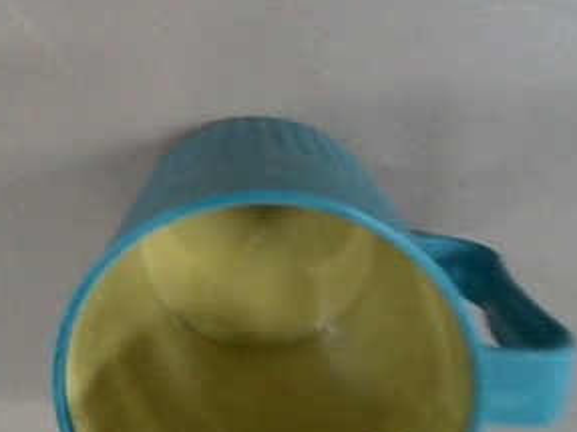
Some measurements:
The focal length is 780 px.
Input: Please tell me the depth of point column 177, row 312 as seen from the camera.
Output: ~237 mm
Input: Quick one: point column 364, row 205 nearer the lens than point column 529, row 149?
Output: yes
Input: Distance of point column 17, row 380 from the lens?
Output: ~254 mm
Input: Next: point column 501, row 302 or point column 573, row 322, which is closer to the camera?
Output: point column 501, row 302
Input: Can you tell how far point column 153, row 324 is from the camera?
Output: ~225 mm
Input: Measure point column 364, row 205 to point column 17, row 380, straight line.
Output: ~143 mm
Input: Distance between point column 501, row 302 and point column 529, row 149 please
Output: ~59 mm
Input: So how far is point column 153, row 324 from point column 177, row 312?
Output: ~13 mm
